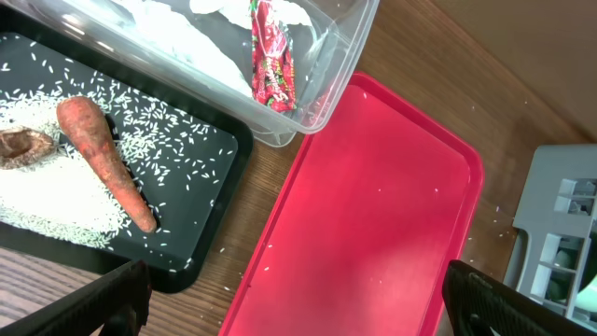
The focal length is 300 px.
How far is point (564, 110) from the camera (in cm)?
56.8
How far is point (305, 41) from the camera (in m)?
0.383
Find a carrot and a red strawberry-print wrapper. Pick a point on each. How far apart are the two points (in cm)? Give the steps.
Carrot: at (81, 119), depth ≈ 27.1 cm
Red strawberry-print wrapper: at (272, 84), depth ≈ 35.7 cm
Difference in the image plane ≈ 17.5 cm
Depth difference = 35.7 − 27.1 = 8.6 cm
Total distance = √(difference in the image plane² + depth difference²) = √(17.5² + 8.6²) = 19.5 cm
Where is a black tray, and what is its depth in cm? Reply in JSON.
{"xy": [191, 217], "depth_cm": 33.4}
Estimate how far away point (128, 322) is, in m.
0.084
